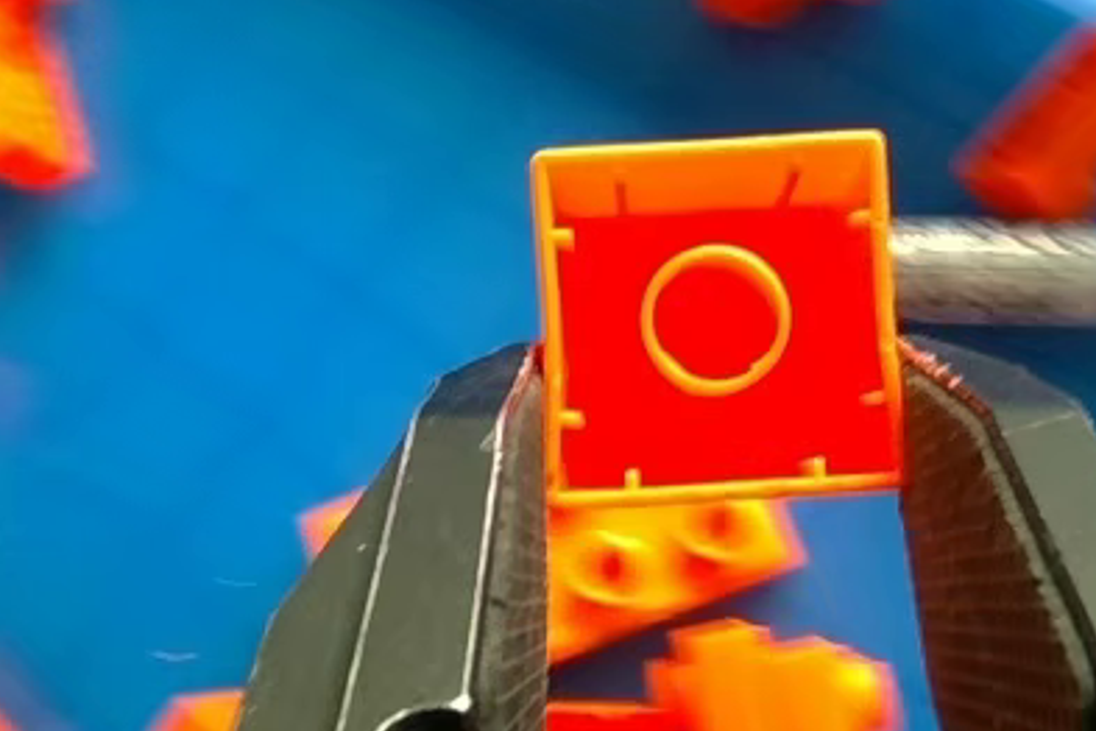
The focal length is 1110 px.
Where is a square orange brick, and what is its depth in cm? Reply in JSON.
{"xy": [718, 316], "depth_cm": 10.0}
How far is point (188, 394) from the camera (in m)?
0.176
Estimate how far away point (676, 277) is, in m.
0.101
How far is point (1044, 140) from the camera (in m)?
0.158
